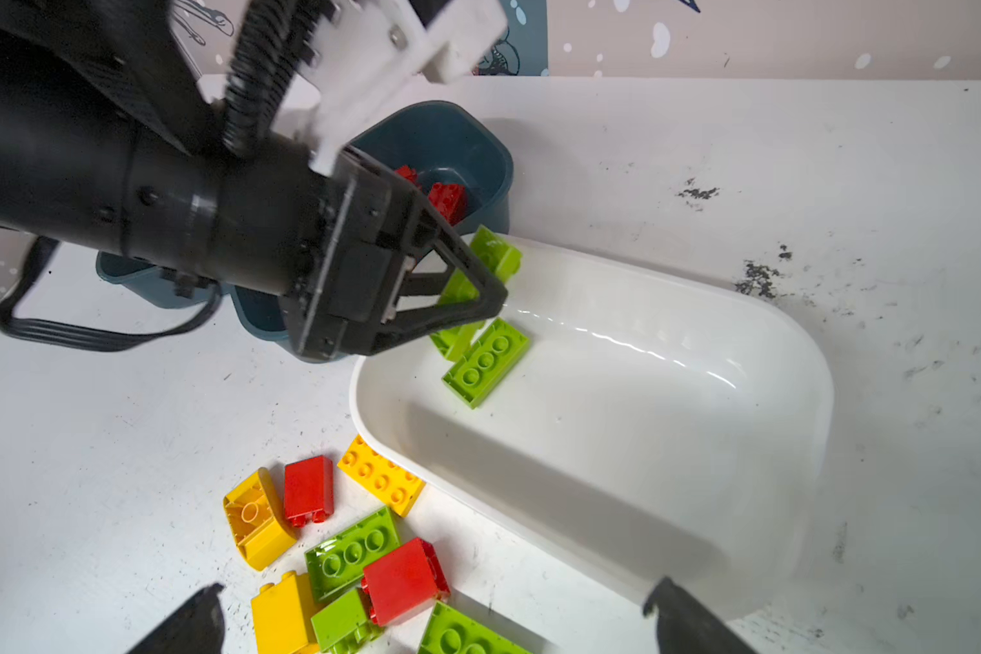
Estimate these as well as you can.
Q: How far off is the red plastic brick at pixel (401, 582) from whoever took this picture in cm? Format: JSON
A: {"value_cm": 25.3}
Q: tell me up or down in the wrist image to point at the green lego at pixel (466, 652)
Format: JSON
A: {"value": "down"}
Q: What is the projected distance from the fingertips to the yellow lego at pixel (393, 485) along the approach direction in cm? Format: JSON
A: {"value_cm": 17.2}
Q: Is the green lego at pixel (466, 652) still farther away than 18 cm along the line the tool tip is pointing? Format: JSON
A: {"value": false}
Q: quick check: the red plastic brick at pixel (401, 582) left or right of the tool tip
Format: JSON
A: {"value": "left"}
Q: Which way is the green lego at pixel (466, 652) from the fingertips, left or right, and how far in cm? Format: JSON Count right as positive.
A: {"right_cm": 1.6}
